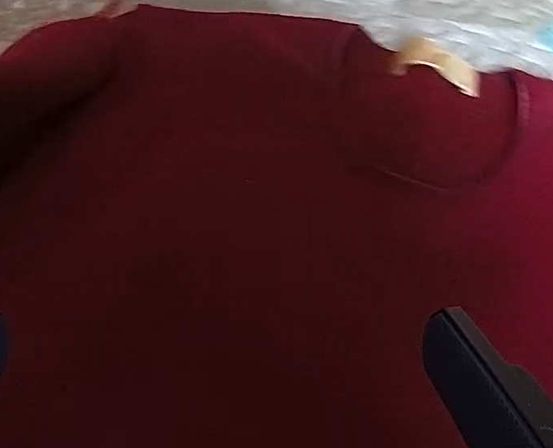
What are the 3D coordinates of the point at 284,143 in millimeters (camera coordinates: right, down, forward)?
(3, -31, 188)

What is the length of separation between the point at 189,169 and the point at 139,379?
7.9 centimetres

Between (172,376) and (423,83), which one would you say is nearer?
(172,376)

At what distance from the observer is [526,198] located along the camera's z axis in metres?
0.178

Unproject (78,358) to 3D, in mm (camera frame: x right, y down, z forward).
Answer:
(-60, 44, 143)

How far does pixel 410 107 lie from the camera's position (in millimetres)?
200

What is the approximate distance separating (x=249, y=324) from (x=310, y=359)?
22 mm

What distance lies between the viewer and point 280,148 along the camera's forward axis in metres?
0.187

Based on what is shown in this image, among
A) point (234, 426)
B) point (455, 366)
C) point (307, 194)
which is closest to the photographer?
point (455, 366)

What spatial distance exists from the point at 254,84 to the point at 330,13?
7.6 cm

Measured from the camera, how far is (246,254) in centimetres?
16.5

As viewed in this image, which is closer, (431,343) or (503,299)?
(431,343)

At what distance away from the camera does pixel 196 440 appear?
5.27 inches

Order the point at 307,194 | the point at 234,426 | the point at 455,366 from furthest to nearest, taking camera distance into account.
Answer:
the point at 307,194 > the point at 234,426 > the point at 455,366

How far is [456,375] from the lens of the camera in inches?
3.88

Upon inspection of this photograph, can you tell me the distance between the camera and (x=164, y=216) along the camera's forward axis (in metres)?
0.169

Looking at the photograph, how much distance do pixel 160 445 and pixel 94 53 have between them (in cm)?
15.9

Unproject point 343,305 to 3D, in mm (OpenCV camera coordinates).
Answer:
(22, 27, 158)

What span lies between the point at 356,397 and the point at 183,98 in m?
0.131

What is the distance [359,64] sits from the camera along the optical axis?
212 millimetres

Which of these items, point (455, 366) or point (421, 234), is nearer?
point (455, 366)

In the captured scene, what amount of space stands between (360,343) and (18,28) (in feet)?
0.756

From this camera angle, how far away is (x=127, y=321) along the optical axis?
0.150 meters
